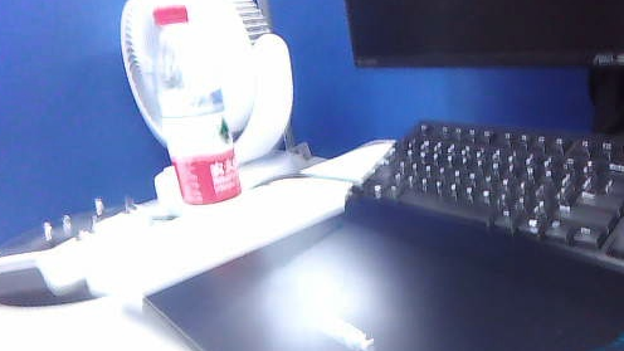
<question>Suppose two copies of the lid slid sideways at the same speed in opposite directions. Which way, right or left, is the one that exits the photo last going?</question>
<answer>Right.</answer>
<question>After a quarter turn clockwise of the image, which of the lid or the bottle at (x=185, y=78) lies closer to the left edge?</question>
<answer>The bottle.</answer>
<question>Does the bottle at (x=185, y=78) fall inside the left half of the frame?</question>
<answer>Yes.</answer>
<question>Hooking the lid and towing it leftward across the picture would take it which way, toward the centre or away from the centre?</question>
<answer>Away from the centre.</answer>
<question>Does the right side of the frame lie nearer to the bottle at (x=185, y=78) than the left side does?</question>
<answer>No.</answer>
<question>Suppose the picture is drawn on a screen starting at its bottom row. Which shows up first, the lid or the bottle at (x=185, y=78)?</question>
<answer>The bottle.</answer>
